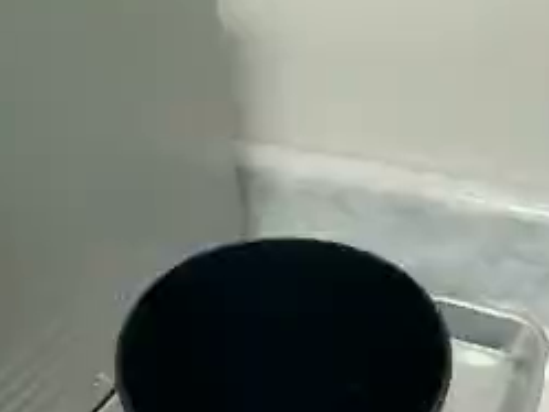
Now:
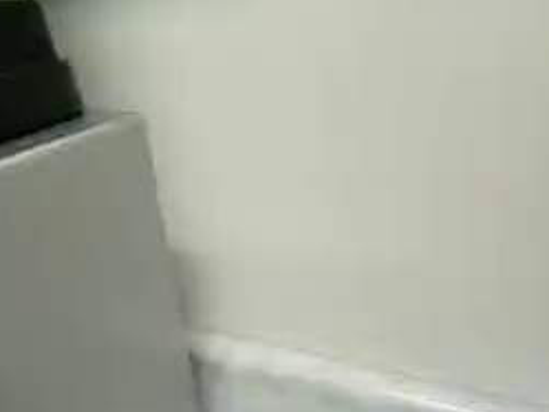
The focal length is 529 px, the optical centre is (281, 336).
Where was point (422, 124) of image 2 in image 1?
out of view
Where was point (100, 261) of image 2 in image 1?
out of view
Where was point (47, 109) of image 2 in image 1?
out of view
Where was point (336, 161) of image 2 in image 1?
out of view
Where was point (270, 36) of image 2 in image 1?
out of view
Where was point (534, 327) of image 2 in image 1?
out of view
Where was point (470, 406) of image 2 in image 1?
out of view
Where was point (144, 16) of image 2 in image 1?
out of view
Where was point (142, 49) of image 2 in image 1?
out of view
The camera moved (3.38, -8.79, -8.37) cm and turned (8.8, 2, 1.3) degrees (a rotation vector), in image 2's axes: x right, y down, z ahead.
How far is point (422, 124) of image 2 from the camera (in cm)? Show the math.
In image 1: out of view, so can't triangulate
Estimated depth: about 35.5 cm
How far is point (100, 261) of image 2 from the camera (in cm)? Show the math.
In image 1: out of view, so can't triangulate
Estimated depth: about 35.2 cm
